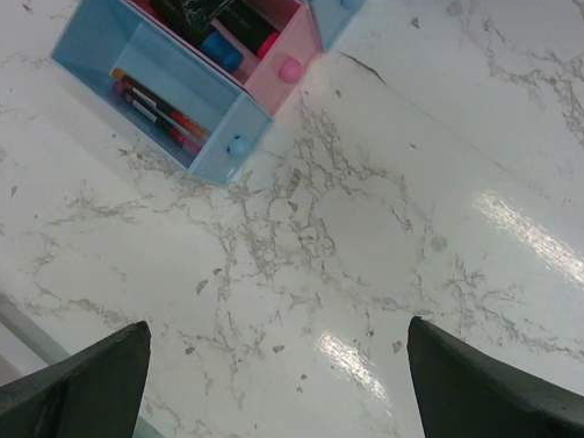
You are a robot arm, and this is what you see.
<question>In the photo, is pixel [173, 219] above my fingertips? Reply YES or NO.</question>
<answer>YES.</answer>
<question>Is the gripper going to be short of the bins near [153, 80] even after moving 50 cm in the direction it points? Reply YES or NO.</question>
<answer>NO.</answer>
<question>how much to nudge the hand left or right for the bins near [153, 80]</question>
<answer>Left 11.8 cm.</answer>
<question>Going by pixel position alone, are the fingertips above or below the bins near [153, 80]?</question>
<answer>Below.</answer>
